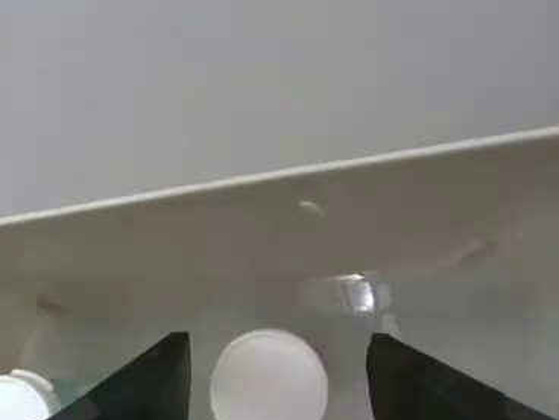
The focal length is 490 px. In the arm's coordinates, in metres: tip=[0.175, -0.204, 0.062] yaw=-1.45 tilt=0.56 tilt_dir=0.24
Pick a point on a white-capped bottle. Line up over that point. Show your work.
White-capped bottle: pixel (268, 391)
Going straight down, the gripper lands at: (280, 353)
Error right in the image ~ -0.003 m
Error up in the image ~ -0.009 m
Image right, in the arm's axes = (cos(yaw), sin(yaw)) = (cos(-1.45), sin(-1.45)) = (0.121, -0.993)
Image up, in the arm's axes = (-sin(yaw), cos(yaw)) = (0.993, 0.121)
Move = error right * image right + error up * image up = -0.003 * (0.121, -0.993) + (-0.009) * (0.993, 0.121) = (-0.009, 0.002) m
Target = tip + move = (0.175, -0.204) + (-0.009, 0.002) = (0.166, -0.202) m
Length of the move = sqrt((-0.009)**2 + 0.002**2) = 0.009 m
Lined up before moving (within 0.02 m)? 0.009 < 0.02, so yes
